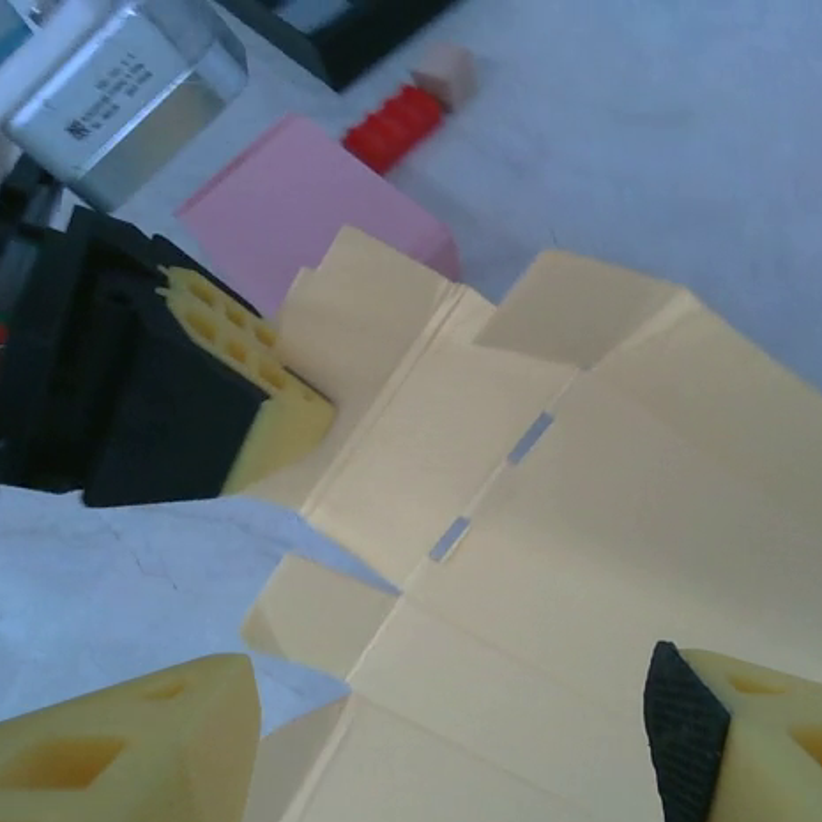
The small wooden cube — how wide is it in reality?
40 mm
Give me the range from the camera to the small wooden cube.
452 mm
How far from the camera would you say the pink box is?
410 mm
